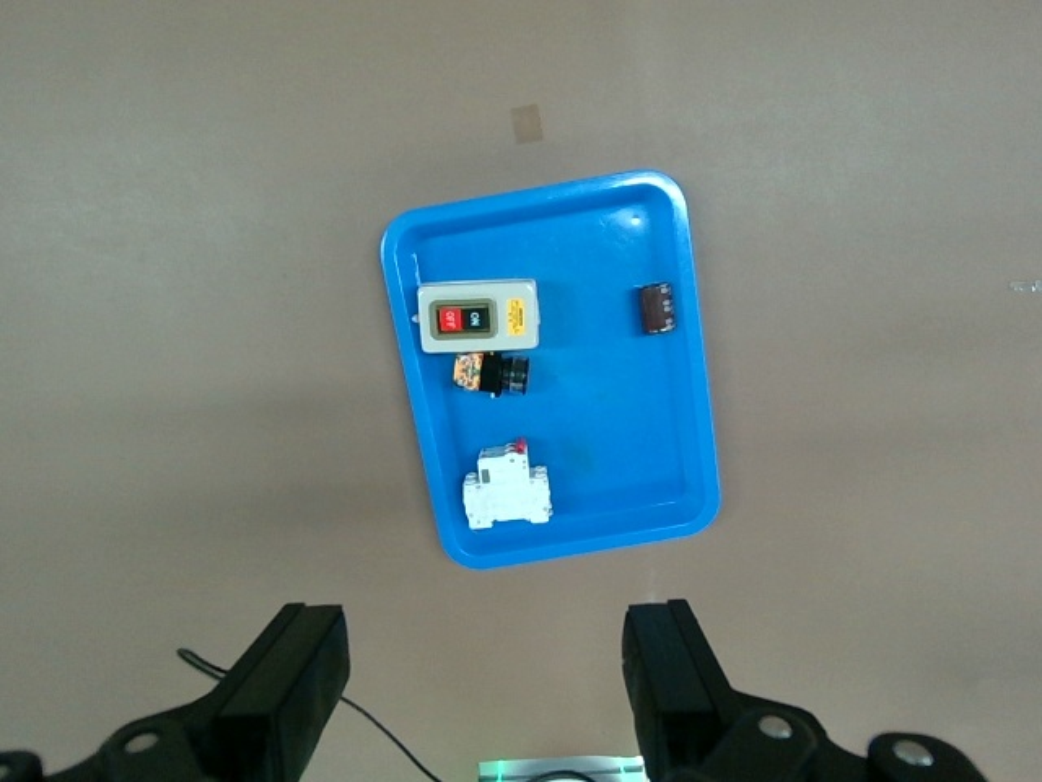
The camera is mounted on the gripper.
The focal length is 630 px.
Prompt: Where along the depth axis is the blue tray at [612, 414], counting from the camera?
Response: That's 23.6 inches.

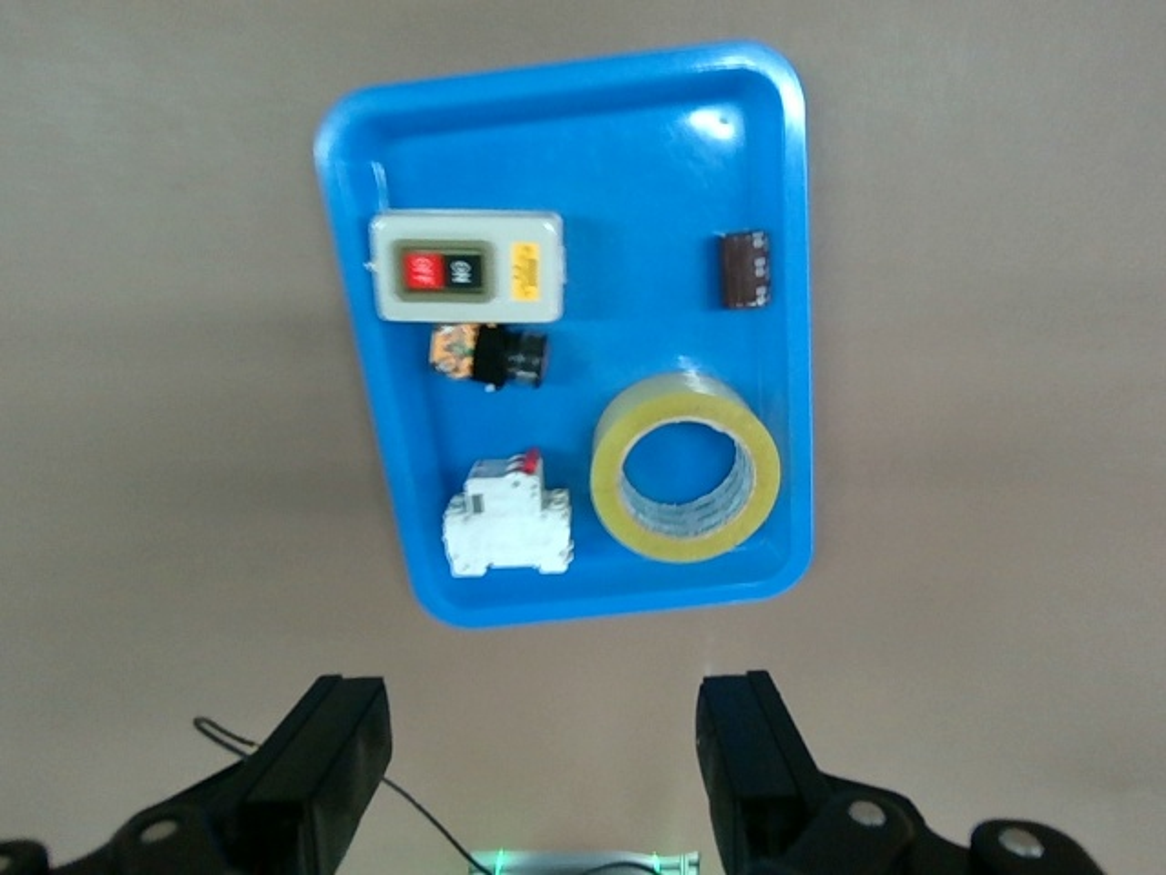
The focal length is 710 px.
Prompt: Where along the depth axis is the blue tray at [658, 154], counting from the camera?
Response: That's 16.0 inches.

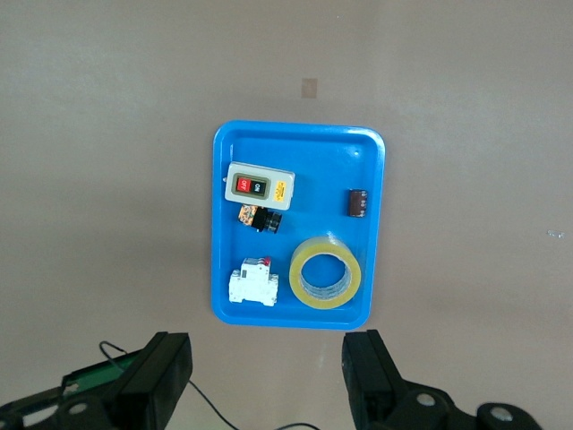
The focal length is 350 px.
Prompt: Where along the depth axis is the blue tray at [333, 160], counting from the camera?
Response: That's 22.2 inches.

